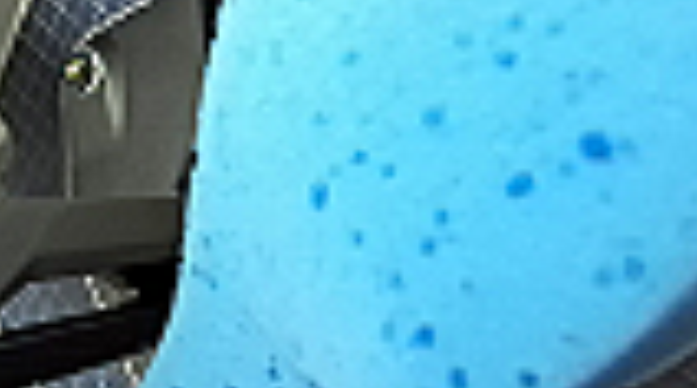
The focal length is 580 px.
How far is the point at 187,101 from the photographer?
0.57 meters

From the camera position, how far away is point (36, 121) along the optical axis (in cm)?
115.8

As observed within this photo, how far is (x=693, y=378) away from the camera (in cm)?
63.2

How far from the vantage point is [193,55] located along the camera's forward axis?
22.60 inches

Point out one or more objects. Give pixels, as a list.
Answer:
- sponge (509, 154)

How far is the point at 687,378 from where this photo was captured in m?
0.63
